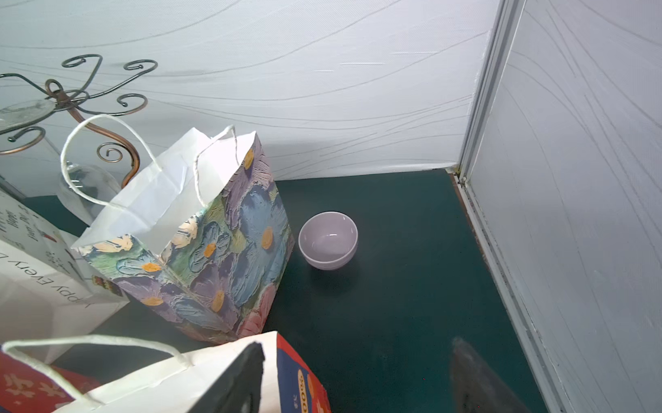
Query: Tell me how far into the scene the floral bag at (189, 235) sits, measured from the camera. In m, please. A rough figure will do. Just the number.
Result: 0.32
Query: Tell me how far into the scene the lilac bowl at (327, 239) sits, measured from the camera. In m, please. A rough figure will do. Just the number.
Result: 0.58
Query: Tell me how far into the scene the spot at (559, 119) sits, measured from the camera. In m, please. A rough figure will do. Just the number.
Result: 0.39
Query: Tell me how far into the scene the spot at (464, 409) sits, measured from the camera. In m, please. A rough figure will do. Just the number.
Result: 0.08
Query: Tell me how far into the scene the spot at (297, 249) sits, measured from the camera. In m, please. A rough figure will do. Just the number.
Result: 0.59
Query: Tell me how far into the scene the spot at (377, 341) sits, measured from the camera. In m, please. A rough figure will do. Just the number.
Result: 0.45
